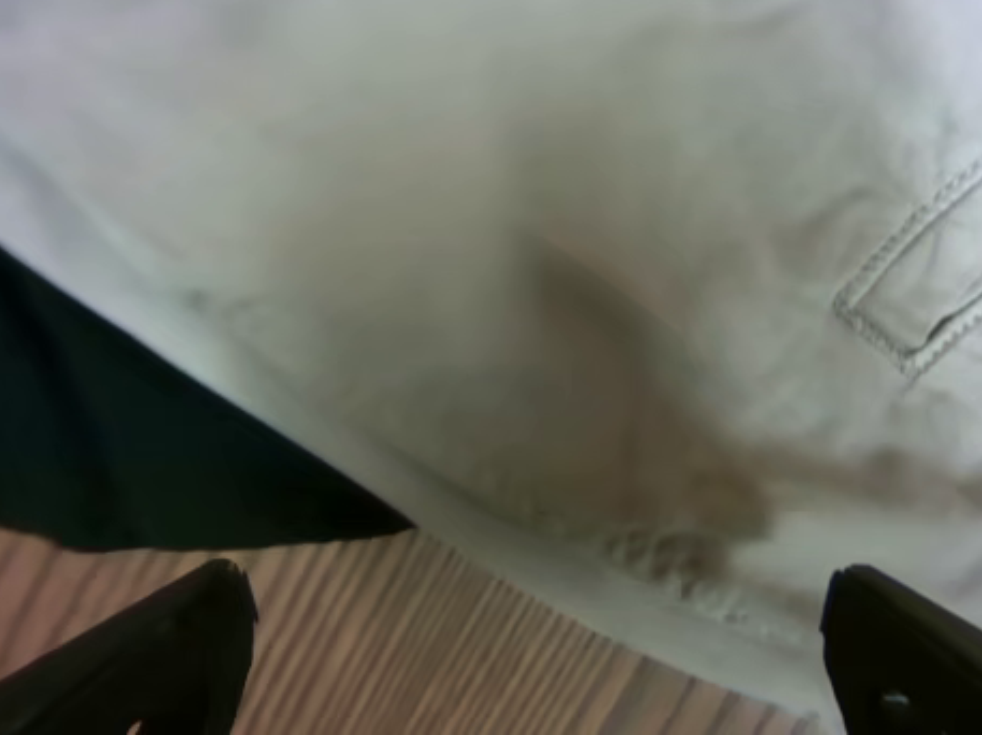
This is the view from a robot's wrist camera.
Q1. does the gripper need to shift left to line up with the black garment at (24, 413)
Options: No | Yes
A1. Yes

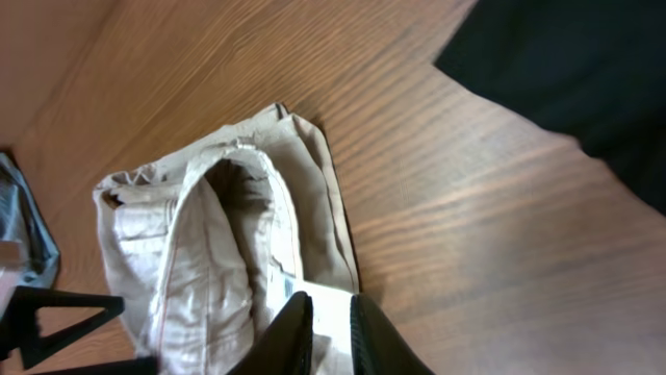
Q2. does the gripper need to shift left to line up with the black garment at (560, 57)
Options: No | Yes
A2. No

